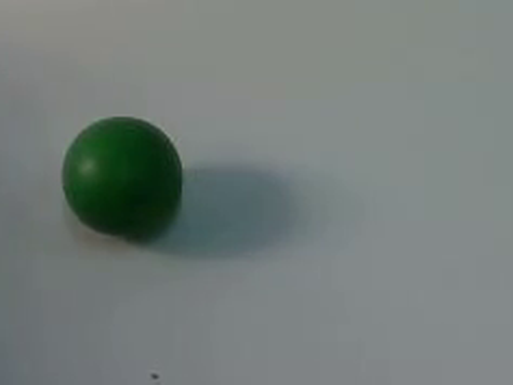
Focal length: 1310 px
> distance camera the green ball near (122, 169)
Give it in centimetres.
Roughly 45.3 centimetres
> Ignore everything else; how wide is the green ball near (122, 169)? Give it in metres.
Roughly 0.040 metres
